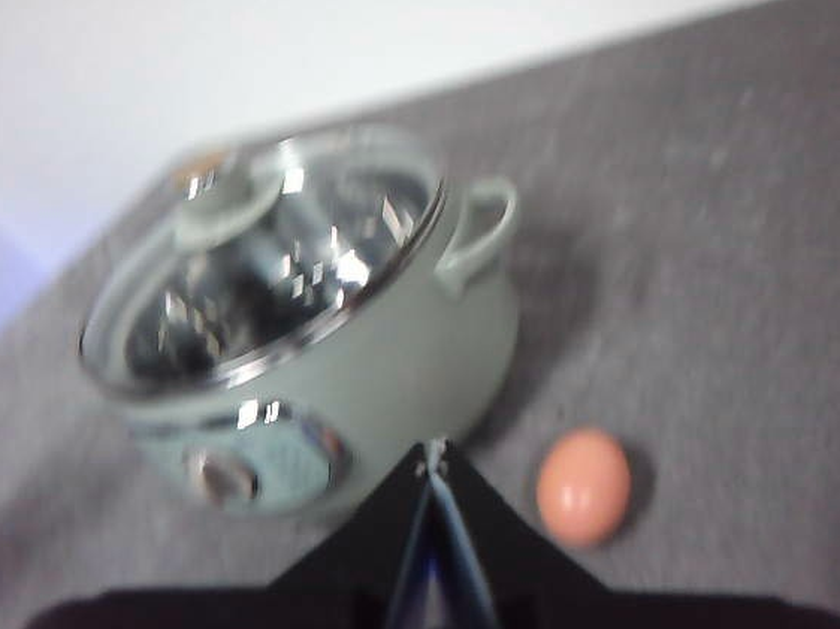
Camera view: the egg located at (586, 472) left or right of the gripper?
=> right
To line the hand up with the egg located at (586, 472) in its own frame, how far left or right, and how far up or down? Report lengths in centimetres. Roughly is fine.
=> right: 7, then down: 11
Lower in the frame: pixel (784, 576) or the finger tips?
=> pixel (784, 576)
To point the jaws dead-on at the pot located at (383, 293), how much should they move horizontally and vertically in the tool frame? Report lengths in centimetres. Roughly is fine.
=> left: 2, then down: 3
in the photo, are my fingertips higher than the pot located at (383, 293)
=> no
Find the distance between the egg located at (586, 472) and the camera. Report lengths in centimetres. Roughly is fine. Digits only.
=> 32
